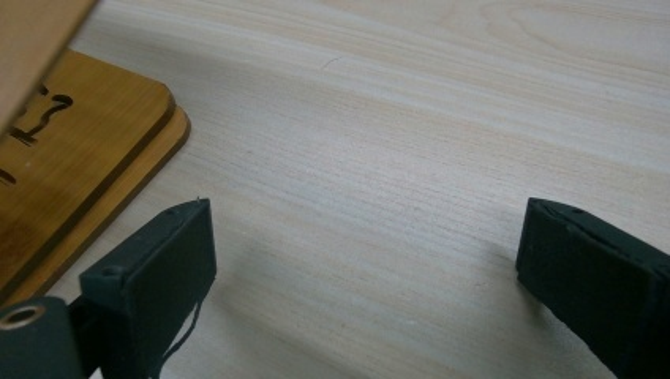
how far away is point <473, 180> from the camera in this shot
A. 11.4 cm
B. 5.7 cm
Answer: A. 11.4 cm
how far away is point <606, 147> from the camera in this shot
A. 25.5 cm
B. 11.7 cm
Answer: B. 11.7 cm
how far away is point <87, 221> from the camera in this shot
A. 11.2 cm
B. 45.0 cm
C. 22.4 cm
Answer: A. 11.2 cm
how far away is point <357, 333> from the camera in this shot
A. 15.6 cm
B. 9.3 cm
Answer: B. 9.3 cm
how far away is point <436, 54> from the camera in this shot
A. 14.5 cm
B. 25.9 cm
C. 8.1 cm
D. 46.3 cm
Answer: A. 14.5 cm
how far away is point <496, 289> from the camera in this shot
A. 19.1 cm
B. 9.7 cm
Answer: B. 9.7 cm
